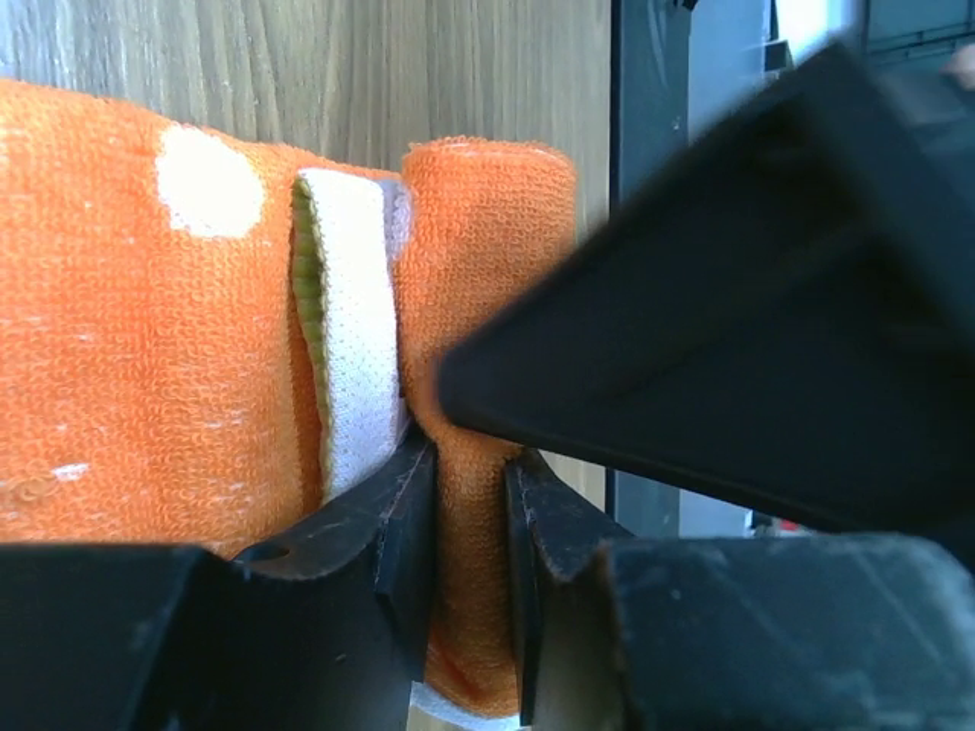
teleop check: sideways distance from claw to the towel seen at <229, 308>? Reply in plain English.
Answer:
Compared with the fingertips, the towel seen at <229, 308> sits off to the side by 3.6 cm left.
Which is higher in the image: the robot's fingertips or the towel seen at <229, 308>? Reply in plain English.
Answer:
The towel seen at <229, 308> is higher in the image.
